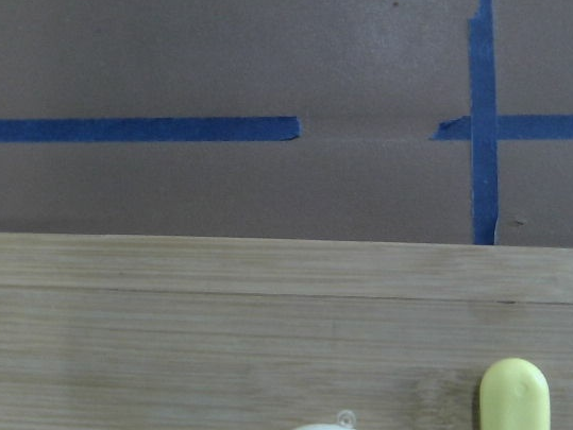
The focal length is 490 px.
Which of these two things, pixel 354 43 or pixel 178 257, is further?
pixel 354 43

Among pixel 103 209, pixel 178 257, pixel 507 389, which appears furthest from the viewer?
pixel 103 209

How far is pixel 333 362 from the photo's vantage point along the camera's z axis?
0.166 metres

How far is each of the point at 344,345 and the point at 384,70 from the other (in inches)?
4.26

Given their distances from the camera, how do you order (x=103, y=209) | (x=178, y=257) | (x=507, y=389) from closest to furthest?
1. (x=507, y=389)
2. (x=178, y=257)
3. (x=103, y=209)

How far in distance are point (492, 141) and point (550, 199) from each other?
0.030m

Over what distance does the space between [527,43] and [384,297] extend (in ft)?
0.385

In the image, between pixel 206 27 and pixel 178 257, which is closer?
pixel 178 257

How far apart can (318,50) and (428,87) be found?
4.7cm

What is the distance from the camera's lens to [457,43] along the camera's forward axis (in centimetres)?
19.5

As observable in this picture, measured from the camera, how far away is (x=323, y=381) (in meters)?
0.165

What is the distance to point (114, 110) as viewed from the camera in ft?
0.665

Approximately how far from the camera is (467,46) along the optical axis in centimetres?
19.5

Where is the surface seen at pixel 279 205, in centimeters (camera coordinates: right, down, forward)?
(-0.3, -0.4, 19.2)

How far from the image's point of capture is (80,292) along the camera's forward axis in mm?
177

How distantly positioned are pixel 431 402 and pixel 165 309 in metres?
0.096

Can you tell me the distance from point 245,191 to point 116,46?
0.271ft

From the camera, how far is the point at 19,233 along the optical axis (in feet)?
0.651

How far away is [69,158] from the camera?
201 mm

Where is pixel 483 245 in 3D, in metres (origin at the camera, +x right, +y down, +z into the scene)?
(0.069, 0.011, 0.170)

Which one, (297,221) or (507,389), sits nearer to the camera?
(507,389)

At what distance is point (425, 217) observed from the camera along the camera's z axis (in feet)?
0.613

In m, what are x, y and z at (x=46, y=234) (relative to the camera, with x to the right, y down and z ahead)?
(-0.095, 0.008, 0.197)
